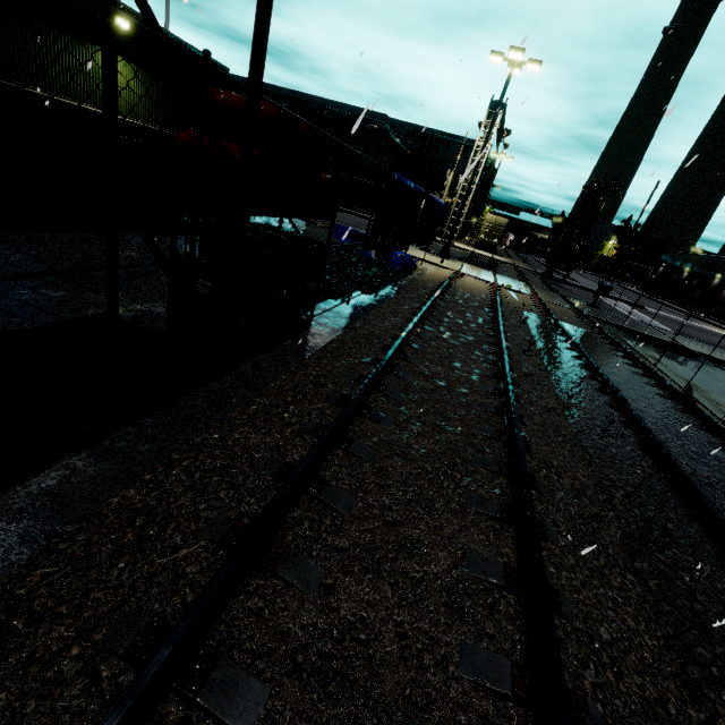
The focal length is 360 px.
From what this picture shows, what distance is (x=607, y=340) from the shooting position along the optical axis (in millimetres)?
13523

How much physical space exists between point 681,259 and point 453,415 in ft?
260

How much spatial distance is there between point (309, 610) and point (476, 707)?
1.12 metres

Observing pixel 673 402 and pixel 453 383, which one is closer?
pixel 453 383

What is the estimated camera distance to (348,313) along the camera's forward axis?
28.1 ft

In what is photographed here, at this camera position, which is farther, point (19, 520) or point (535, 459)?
point (535, 459)

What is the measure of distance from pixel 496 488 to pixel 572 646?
1.52 m

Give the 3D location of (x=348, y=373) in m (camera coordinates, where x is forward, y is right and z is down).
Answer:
(5.46, -0.21, 0.16)

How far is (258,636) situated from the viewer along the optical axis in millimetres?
2143

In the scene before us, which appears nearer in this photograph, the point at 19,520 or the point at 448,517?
the point at 19,520

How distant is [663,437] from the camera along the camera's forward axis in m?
6.65

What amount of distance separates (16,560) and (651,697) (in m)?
4.34

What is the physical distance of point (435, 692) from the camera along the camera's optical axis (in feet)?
7.02

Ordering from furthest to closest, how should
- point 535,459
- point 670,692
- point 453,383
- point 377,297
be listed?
point 377,297 > point 453,383 > point 535,459 > point 670,692

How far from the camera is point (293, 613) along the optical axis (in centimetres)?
231

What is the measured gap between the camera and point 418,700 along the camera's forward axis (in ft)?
6.84

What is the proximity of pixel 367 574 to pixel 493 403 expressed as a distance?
12.9 ft

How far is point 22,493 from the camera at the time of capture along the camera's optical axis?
2.67 metres

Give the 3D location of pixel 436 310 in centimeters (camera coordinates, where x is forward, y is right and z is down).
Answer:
(1045, 214, -149)

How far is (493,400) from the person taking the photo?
19.7ft

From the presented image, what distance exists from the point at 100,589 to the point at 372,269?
12.1m

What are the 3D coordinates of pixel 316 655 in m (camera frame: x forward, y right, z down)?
(2.14, -0.27, 1.73)

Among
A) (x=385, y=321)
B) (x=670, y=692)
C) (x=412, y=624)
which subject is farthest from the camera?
(x=385, y=321)
